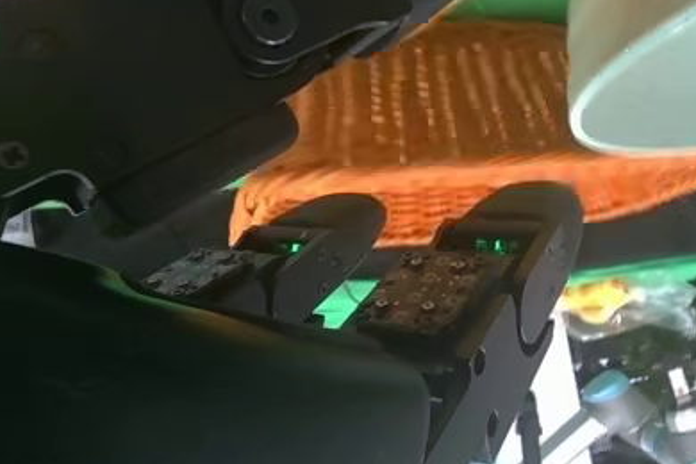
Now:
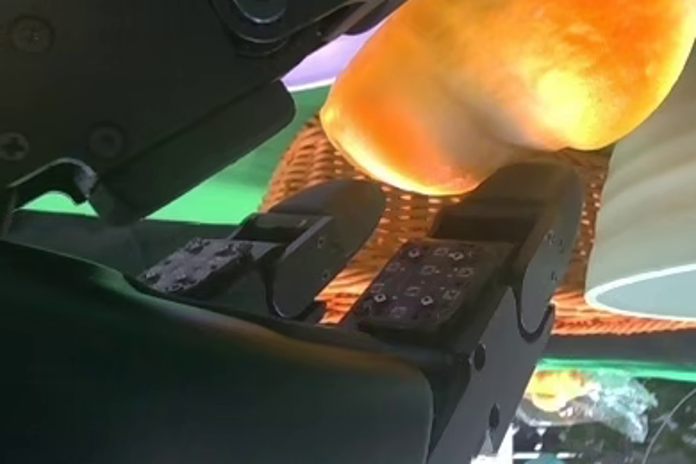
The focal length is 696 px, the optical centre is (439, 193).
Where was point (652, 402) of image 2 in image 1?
out of view
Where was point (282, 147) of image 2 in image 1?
hidden
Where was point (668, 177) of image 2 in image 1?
out of view
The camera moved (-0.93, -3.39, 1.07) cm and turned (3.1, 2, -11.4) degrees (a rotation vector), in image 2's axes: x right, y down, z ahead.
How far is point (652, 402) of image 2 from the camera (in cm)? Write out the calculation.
Match in image 1: out of view, so can't triangulate
Estimated depth ~ 104.3 cm
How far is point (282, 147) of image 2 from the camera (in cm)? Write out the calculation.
Match in image 1: hidden, so can't triangulate
Estimated depth ~ 36.5 cm
